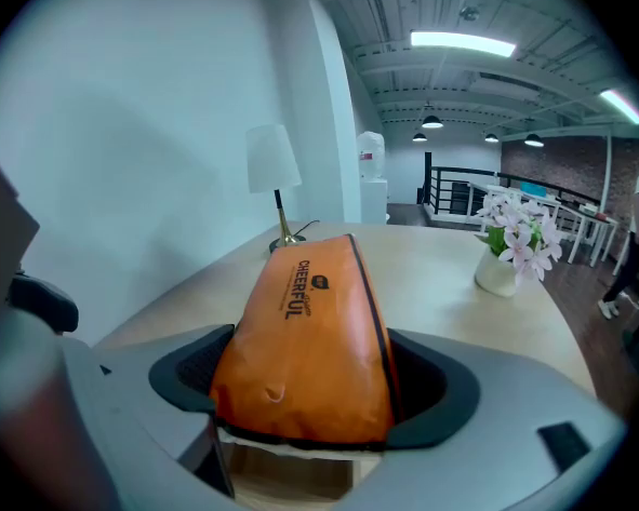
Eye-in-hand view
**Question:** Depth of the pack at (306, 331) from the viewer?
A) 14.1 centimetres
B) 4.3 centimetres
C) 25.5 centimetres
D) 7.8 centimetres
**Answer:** D) 7.8 centimetres

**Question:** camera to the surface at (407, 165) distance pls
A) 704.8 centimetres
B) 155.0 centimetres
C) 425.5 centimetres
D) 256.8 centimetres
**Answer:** C) 425.5 centimetres

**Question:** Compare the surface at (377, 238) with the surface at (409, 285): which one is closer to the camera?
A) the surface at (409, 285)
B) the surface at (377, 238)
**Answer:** A) the surface at (409, 285)

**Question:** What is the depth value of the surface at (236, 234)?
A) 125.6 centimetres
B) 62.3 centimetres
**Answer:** B) 62.3 centimetres

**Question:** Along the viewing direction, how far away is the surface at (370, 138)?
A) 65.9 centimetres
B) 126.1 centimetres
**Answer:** B) 126.1 centimetres

